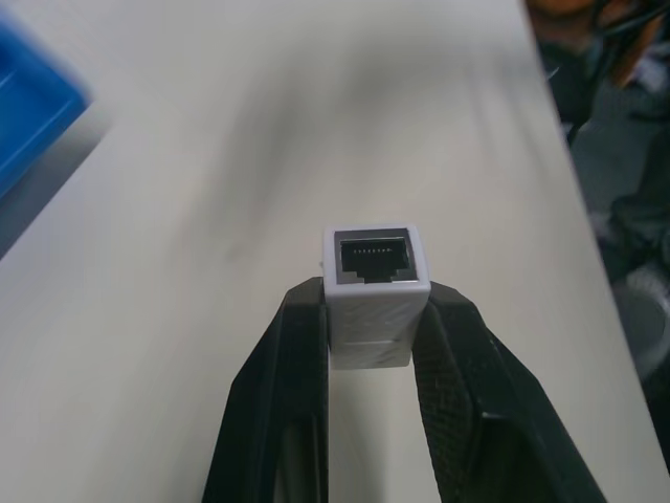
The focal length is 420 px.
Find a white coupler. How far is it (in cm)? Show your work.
Position in the image: (376, 304)
Opposite edges: (326, 299), (428, 293)
Apparent size = sqrt((428 - 326)^2 + (299 - 293)^2) = 102 px
Actual size ≈ 2.0 cm
Depth = focal length * actual size / apparent size = 420 * 2.0 / 102 = 8.2 cm
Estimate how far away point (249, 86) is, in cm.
22.8
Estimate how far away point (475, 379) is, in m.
0.06
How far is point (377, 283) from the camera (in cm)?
8.2
